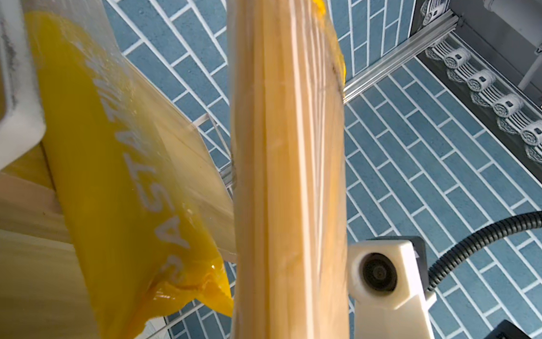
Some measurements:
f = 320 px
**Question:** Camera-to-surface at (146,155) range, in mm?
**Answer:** 145

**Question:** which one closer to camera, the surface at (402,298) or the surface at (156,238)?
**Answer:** surface at (156,238)

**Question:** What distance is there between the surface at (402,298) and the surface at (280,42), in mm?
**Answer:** 130

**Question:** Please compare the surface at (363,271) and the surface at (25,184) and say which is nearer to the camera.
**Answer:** surface at (25,184)

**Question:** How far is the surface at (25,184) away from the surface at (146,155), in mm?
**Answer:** 44

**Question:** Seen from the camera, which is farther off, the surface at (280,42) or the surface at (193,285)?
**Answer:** surface at (193,285)

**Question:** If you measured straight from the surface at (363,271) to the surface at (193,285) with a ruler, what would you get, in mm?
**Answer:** 85

